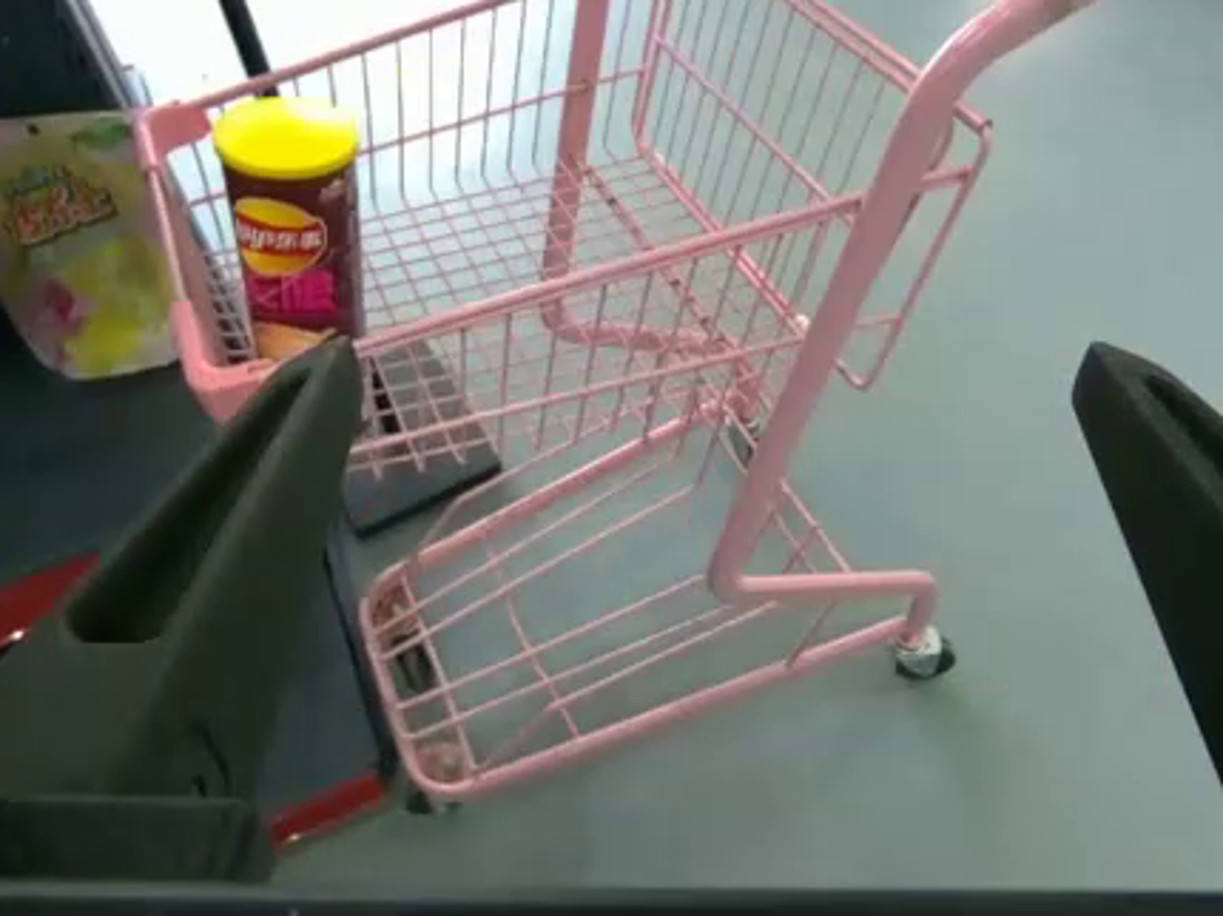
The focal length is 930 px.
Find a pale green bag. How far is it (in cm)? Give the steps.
Location: (61, 231)
Edges: (14, 117), (77, 380)
Apparent size = √((77 - 14)² + (380 - 117)²) = 270 px
Real size ≈ 20.1 cm
Distance from the camera = focal length · real size / apparent size = 930 · 20.1 / 270 = 69.2 cm
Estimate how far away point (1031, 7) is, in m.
0.478
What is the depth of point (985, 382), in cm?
147.6
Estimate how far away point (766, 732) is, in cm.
110.6
